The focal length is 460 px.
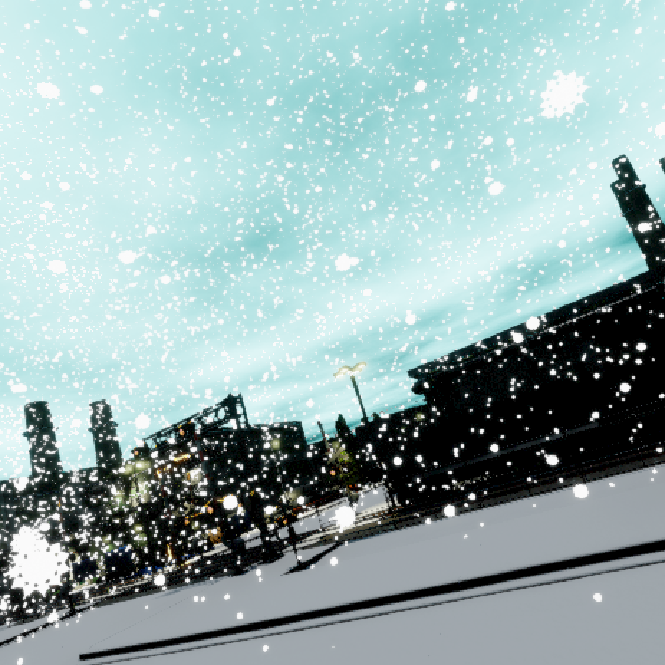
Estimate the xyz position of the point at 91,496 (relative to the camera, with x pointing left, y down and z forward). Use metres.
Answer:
(33.38, 23.20, 63.60)

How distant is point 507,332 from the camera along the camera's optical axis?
40.0m

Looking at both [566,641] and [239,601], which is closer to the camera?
[566,641]

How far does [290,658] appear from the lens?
8955 millimetres

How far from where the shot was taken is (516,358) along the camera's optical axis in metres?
40.2

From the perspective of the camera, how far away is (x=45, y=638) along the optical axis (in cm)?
2360

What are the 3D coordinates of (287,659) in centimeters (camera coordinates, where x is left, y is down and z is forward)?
(90, 676, 893)

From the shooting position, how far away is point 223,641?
38.1 ft

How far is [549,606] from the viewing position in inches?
291

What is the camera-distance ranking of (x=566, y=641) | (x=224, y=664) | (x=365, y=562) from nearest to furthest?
(x=566, y=641) < (x=224, y=664) < (x=365, y=562)

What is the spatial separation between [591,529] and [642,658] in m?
5.58

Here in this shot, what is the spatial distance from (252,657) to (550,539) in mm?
7434

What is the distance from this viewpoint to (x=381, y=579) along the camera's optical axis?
11847mm

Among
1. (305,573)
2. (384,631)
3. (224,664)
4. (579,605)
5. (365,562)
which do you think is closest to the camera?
(579,605)

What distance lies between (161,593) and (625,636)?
27.4 metres

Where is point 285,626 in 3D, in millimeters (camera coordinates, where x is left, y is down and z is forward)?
(1174, 7469, 11035)

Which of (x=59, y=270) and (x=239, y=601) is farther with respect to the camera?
(x=239, y=601)

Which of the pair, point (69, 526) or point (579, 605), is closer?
point (579, 605)

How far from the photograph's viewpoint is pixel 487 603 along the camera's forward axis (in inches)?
331

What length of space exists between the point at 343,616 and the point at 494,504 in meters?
10.4

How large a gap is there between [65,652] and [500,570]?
60.0 feet

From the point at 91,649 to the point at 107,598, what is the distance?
1964 centimetres

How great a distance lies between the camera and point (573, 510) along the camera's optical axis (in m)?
12.5
